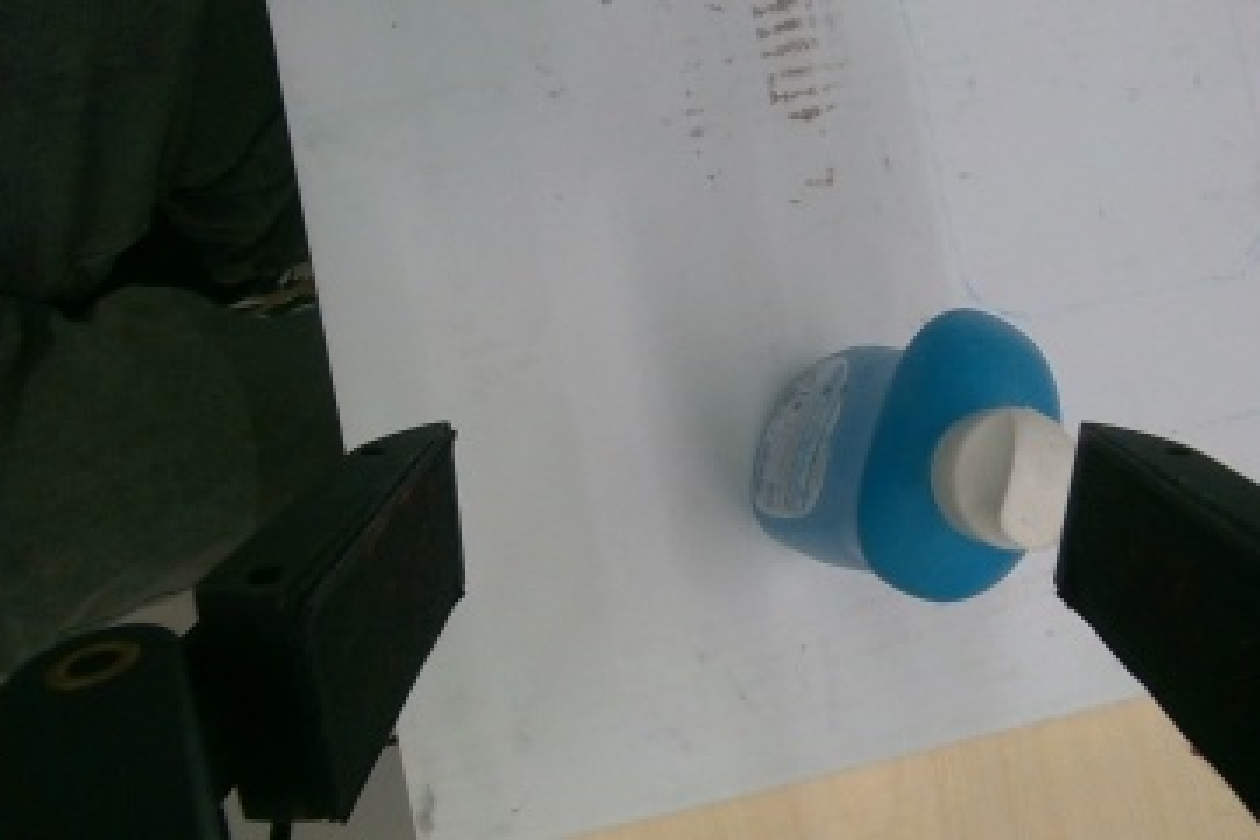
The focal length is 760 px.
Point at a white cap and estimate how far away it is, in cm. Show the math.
Position in the image: (1006, 453)
Opposite edges: (1002, 411), (1002, 547)
Span in pixels = 547 − 411 = 136 px
Real span ≈ 3.1 cm
Distance from the camera = focal length × real span ÷ span in pixels = 760 × 3.1 ÷ 136 = 17.3 cm
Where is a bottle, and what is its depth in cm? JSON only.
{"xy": [915, 449], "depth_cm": 19.3}
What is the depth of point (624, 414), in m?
0.356
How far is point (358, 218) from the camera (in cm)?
34.7
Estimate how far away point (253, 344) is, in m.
0.474
